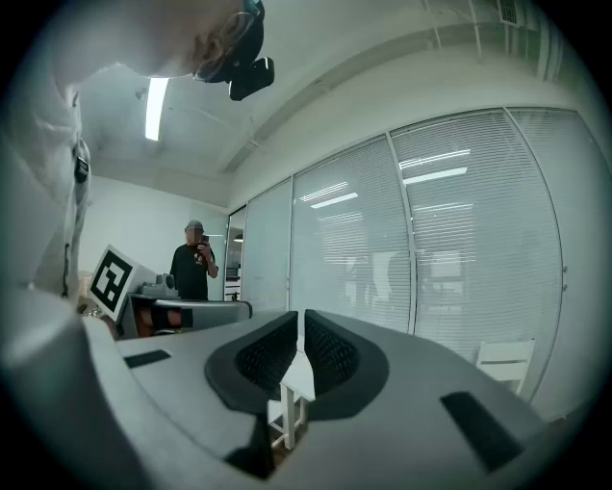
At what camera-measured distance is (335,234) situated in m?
1.160

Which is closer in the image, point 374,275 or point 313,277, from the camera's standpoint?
point 374,275

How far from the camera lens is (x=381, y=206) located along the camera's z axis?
93.7cm

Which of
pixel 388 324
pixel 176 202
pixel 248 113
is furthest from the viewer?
pixel 176 202

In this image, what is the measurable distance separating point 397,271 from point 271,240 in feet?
4.388

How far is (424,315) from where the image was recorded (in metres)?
0.679

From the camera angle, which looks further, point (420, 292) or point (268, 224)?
point (268, 224)

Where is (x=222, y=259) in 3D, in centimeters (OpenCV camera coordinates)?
(-172.9, 30.4, 278.0)

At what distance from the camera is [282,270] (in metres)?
1.517

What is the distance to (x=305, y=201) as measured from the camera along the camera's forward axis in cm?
141.6

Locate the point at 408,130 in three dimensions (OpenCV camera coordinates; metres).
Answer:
(0.789, -0.880, 0.799)

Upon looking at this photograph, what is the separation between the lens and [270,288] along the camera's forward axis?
1610mm

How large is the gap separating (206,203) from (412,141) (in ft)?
11.060

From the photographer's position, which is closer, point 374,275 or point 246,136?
point 374,275

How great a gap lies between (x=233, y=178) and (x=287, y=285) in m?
2.915

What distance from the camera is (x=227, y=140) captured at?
2.094 meters

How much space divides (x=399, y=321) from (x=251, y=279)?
68.92 inches

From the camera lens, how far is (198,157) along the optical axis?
91.66 inches

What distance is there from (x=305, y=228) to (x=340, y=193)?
0.452 metres

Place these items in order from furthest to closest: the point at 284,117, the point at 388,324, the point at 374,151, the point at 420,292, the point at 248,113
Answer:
1. the point at 284,117
2. the point at 248,113
3. the point at 374,151
4. the point at 388,324
5. the point at 420,292

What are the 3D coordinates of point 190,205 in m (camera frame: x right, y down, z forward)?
(-2.264, -0.764, 2.348)

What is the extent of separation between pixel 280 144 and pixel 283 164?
0.449 metres

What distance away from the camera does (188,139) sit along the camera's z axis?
1.825 m
